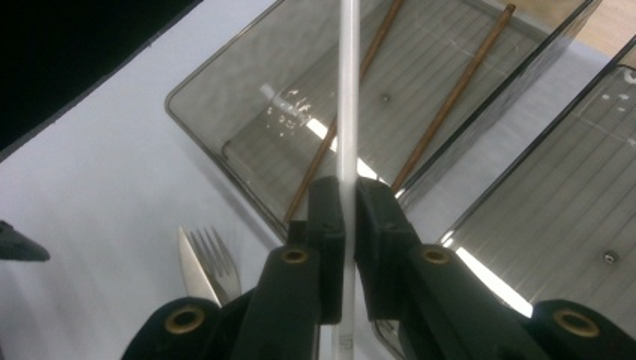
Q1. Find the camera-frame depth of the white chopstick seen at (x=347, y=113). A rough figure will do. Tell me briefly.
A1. Depth: 88 millimetres.

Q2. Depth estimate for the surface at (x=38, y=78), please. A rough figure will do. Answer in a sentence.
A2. Its depth is about 1039 millimetres.

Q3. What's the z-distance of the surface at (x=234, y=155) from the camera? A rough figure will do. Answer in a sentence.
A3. The surface at (x=234, y=155) sits about 275 millimetres away.

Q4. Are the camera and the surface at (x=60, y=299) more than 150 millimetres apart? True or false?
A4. true

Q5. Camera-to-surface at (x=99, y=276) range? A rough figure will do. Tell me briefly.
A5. Maybe 263 millimetres.

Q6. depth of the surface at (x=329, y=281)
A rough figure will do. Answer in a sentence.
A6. Its depth is about 74 millimetres.

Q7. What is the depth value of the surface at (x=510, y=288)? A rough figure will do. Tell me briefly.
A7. 204 millimetres from the camera.

